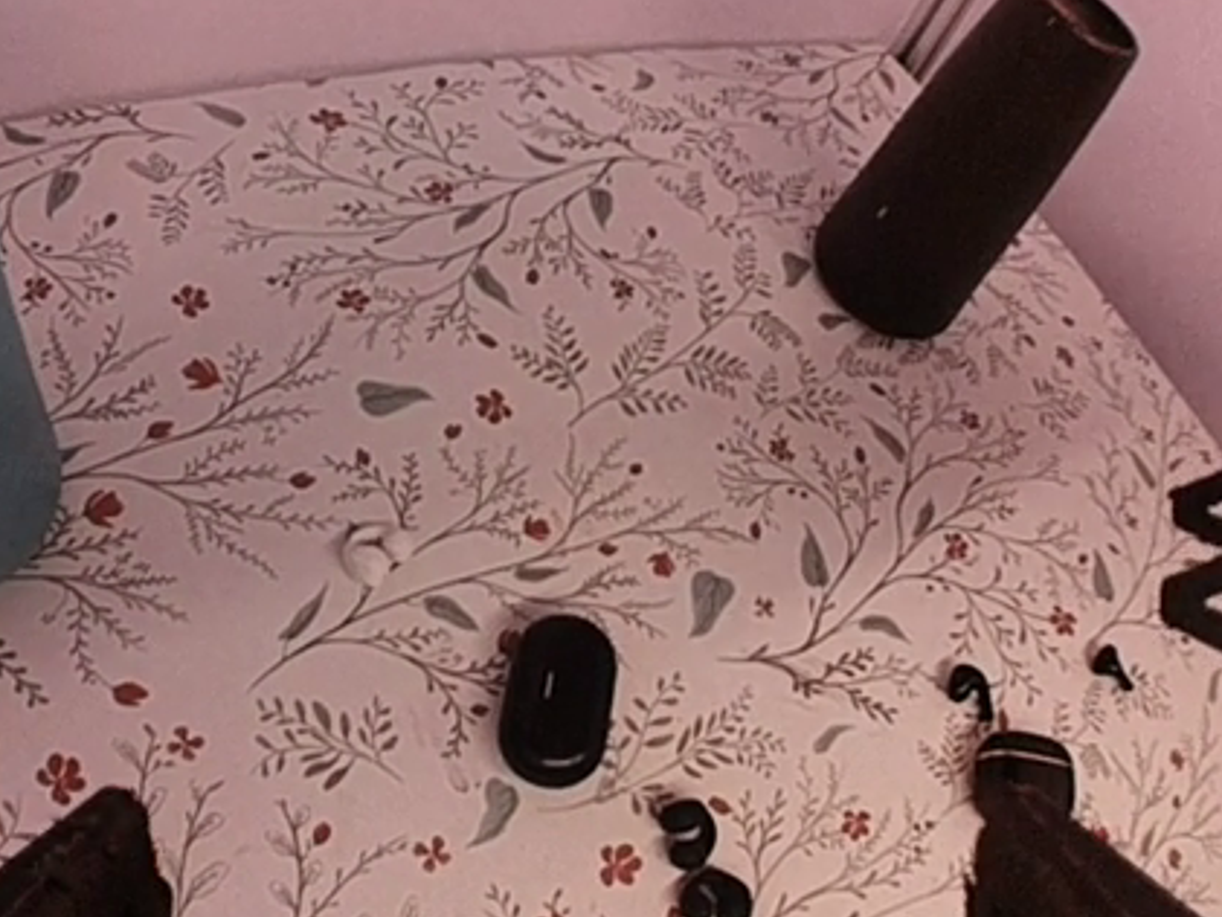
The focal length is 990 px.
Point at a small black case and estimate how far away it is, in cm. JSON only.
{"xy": [561, 671], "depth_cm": 34.2}
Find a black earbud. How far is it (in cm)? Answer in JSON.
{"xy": [968, 683], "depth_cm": 40.6}
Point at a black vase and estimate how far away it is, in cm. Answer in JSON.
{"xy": [973, 155], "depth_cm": 45.6}
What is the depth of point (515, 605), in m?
0.377
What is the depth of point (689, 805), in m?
0.336
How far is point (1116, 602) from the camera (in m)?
0.478
